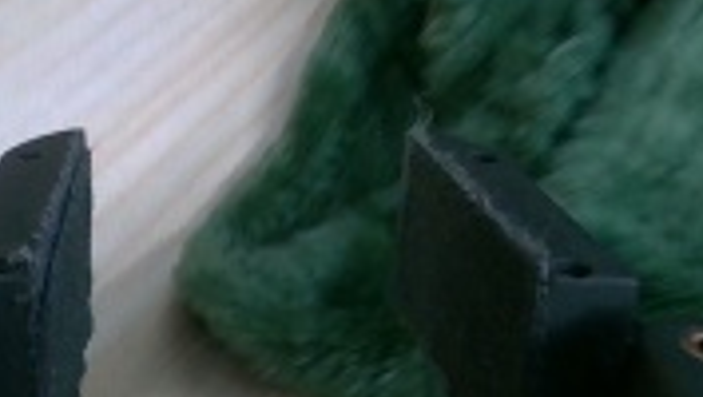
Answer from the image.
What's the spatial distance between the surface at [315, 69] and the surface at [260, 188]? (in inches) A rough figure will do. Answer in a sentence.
Between the surface at [315, 69] and the surface at [260, 188], the distance is 1 inch.
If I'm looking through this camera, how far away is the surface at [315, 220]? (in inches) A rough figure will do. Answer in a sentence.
The surface at [315, 220] appears at a camera distance of 5 inches.
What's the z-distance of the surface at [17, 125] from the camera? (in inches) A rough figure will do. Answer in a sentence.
As far as I can tell, the surface at [17, 125] is 6 inches from the camera.
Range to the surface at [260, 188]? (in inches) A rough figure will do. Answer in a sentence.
Relative to the camera, the surface at [260, 188] sits at a depth of 6 inches.
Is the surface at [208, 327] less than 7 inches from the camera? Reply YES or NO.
YES
